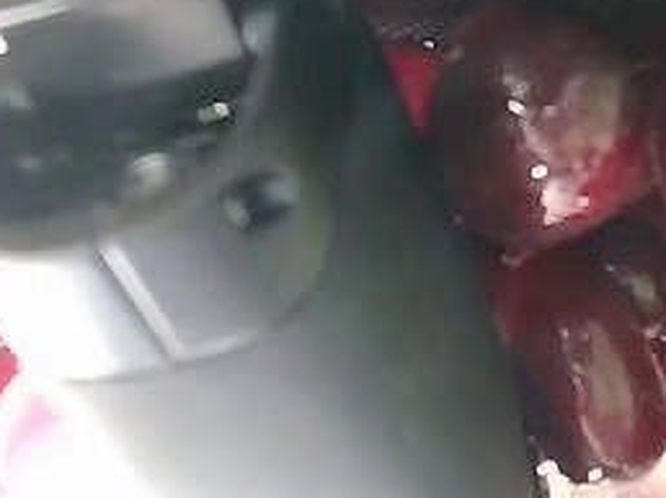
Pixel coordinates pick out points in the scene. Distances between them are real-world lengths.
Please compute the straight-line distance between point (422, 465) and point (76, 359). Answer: 0.030 m.
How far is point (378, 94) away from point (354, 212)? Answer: 0.011 m.
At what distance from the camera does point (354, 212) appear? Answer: 0.061 m.
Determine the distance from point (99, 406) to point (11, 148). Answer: 0.021 m.
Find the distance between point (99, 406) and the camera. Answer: 0.066 m.
